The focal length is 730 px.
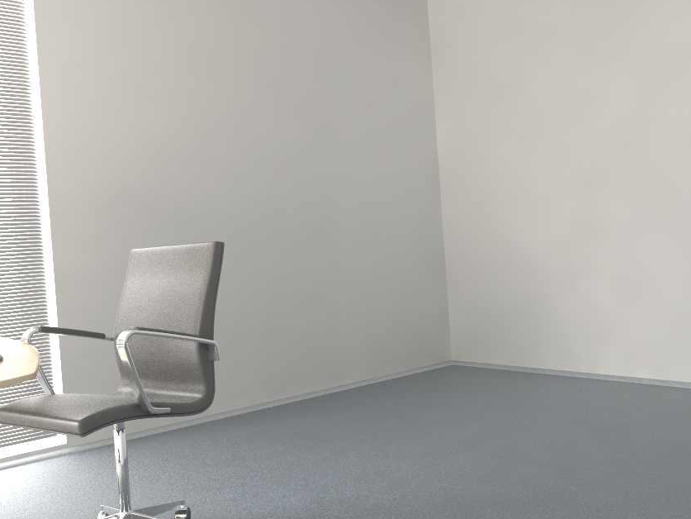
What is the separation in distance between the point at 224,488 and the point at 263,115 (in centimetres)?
255

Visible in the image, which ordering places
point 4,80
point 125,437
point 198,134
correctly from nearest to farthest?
point 125,437
point 4,80
point 198,134

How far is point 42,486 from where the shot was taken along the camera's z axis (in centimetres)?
334

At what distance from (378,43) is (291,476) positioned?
11.4 ft

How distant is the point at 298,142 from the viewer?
4986 mm

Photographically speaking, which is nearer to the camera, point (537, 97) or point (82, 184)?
point (82, 184)

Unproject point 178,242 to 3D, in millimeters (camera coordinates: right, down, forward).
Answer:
(-998, -101, 4374)

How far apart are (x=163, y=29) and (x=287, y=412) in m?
2.44

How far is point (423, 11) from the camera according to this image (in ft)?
19.2

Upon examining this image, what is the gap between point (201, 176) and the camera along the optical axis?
449 centimetres

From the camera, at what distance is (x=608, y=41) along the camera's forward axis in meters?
4.73

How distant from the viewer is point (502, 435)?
3661mm

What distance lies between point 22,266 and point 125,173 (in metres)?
0.76

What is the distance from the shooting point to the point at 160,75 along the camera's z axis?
434 cm

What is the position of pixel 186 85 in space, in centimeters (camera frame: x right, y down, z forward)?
(-96, -106, 445)

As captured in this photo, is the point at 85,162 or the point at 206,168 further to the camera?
the point at 206,168

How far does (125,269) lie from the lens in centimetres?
416

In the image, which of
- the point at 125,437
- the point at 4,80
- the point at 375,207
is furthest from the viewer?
the point at 375,207

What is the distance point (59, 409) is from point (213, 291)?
0.64 m

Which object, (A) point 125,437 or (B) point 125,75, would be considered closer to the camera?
(A) point 125,437

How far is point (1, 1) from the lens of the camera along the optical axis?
3.84 m

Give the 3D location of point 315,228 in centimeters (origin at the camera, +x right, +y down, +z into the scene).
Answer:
(-21, -21, 506)

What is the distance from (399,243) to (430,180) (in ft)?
2.03
